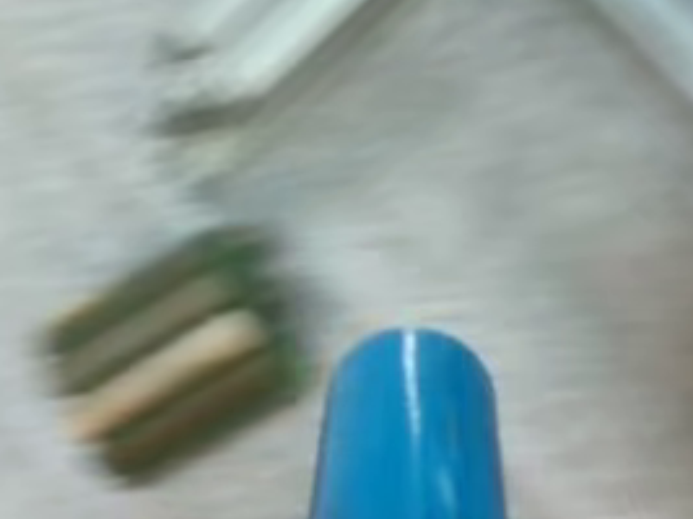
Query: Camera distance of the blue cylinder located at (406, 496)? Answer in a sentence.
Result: The blue cylinder located at (406, 496) lies at roughly 0.119 m from the camera.
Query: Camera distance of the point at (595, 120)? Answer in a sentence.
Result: The point at (595, 120) lies at roughly 0.311 m from the camera.
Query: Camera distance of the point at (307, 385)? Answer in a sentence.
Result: The point at (307, 385) lies at roughly 0.318 m from the camera.
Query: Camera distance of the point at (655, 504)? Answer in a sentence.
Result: The point at (655, 504) lies at roughly 0.300 m from the camera.
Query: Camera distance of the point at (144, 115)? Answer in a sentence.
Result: The point at (144, 115) lies at roughly 0.335 m from the camera.
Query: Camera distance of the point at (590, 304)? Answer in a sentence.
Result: The point at (590, 304) lies at roughly 0.307 m from the camera.
